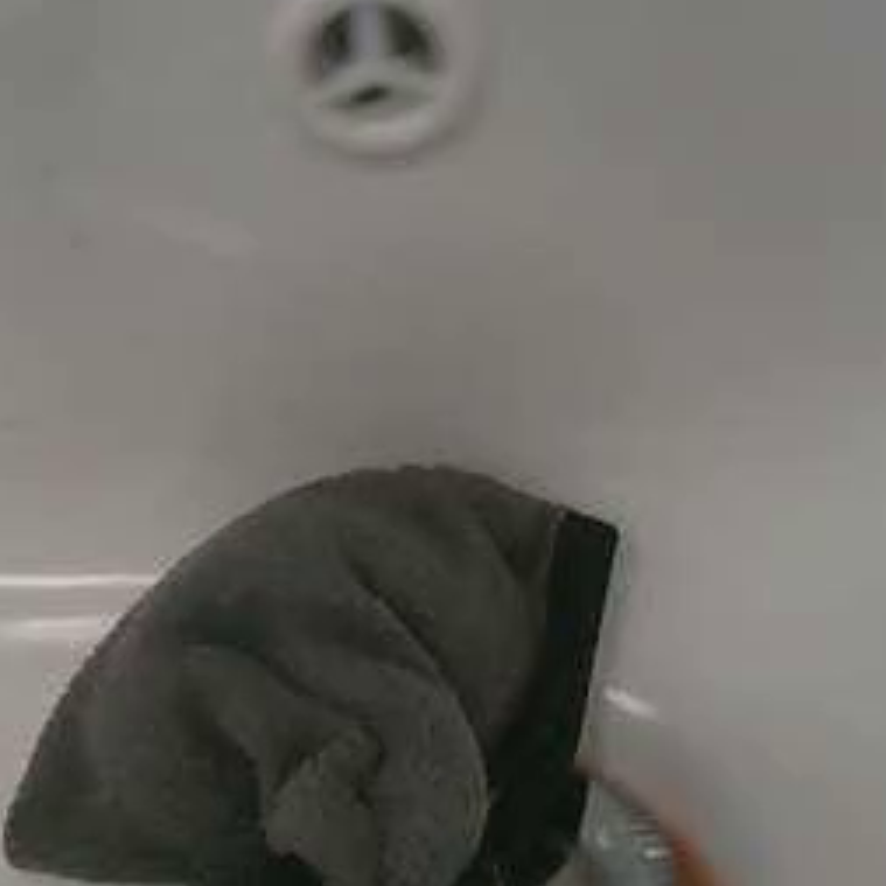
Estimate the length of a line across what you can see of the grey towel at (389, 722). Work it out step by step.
Actual size ≈ 7.8 cm
Opposite edges: (121, 621), (583, 796)
Size in the image = √((583 - 121)² + (796 - 621)²) = 494 px
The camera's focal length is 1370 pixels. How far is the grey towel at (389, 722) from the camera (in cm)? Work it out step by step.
Distance = focal length · actual size / size in the image = 1370 · 7.8 / 494 = 21.6 cm
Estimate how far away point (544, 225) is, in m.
0.196
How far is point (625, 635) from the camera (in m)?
0.227
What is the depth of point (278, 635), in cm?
20.3
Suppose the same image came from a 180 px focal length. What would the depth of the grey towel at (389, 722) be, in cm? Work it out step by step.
Distance = focal length · actual size / size in the image = 180 · 7.8 / 494 = 2.8 cm
